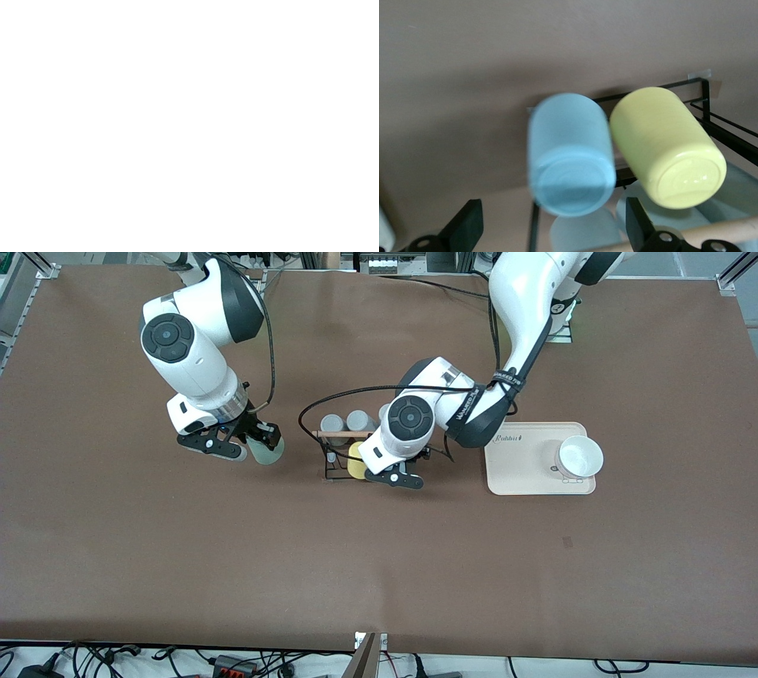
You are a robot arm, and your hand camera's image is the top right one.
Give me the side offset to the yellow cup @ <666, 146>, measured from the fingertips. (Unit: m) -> right: 0.075 m
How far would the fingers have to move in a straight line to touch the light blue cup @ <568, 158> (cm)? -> 3.1 cm
